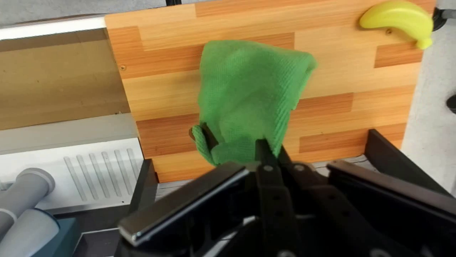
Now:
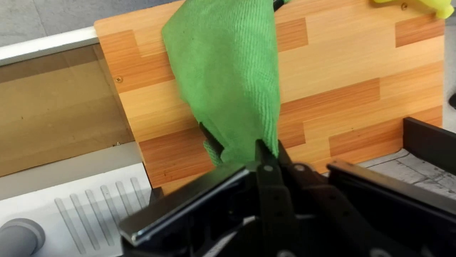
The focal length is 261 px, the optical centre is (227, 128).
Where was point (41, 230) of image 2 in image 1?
[51, 179]
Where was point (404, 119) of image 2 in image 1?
[369, 130]
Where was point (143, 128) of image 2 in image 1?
[140, 110]
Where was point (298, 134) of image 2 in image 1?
hidden
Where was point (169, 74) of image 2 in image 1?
[166, 68]
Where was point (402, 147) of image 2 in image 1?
[362, 153]
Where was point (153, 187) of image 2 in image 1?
[145, 158]
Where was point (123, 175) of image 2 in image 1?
[120, 145]
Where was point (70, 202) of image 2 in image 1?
[76, 161]
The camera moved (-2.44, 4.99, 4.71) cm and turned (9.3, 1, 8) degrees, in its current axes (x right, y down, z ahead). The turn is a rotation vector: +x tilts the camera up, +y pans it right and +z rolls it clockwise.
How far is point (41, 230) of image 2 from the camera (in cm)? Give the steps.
In image 1: (51, 179)
Lens distortion: small
Without the rotation = (51, 179) rotated by (-9.3, -1, -8) degrees = (47, 252)
Disparity in y = 252 - 230 = 22 px
Pixels from centre = 252 - 128 = 124 px
Depth = (focal length * move down - pixels from centre * move ahead) / disparity = (261 * 4.99 - 124 * 4.71) / 22 = (1302.39 - 584.04) / 22 = 718.35 / 22 = 32.7 cm
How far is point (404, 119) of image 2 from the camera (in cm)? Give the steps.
In image 1: (369, 130)
Lens distortion: small
Without the rotation = (369, 130) rotated by (-9.3, -1, -8) degrees = (366, 153)
Disparity in x = 366 - 404 = -38 px
Pixels from centre = 366 - 227 = 139 px
Depth = (focal length * move right - pixels from centre * move ahead) / disparity = (261 * (-2.44) - 139 * 4.71) / (-38) = (-636.84 - 654.69) / (-38) = -1291.53 / (-38) = 34.0 cm
